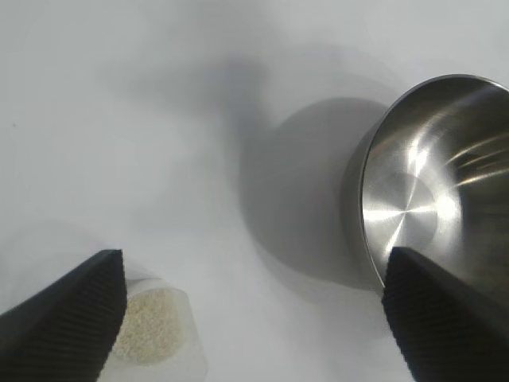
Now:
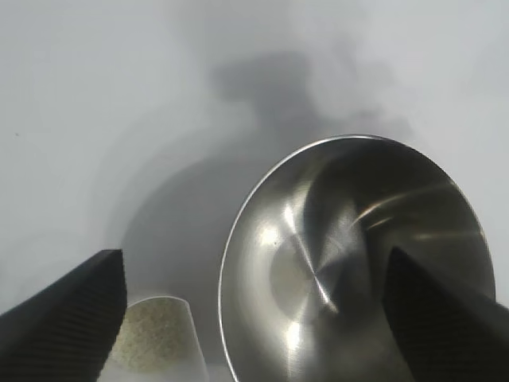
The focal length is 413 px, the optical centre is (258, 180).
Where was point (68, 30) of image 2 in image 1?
[65, 19]
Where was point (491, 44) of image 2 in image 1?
[494, 35]
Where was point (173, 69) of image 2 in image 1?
[172, 59]
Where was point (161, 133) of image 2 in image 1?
[159, 123]
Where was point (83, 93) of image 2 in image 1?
[80, 83]
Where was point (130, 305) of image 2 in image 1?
[129, 297]
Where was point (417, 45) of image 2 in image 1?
[419, 35]
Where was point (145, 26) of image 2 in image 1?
[144, 15]
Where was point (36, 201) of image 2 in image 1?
[34, 192]
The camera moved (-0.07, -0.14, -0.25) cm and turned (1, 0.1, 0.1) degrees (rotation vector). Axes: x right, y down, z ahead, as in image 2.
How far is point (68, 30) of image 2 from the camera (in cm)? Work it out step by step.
In image 1: (65, 19)
Lens distortion: small
Corrected for the turn = (65, 19) rotated by (-1, -0.1, -0.1) degrees = (65, 27)
Shift in x = 65 − 68 = -3 px, too small to triangulate
Estimated depth ≈ 33.0 cm
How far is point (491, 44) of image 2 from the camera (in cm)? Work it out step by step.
In image 1: (494, 35)
Lens distortion: small
Corrected for the turn = (494, 35) rotated by (-1, -0.1, -0.1) degrees = (491, 43)
Shift in y = 43 − 44 = -1 px, too small to triangulate
Estimated depth ≈ 44.3 cm
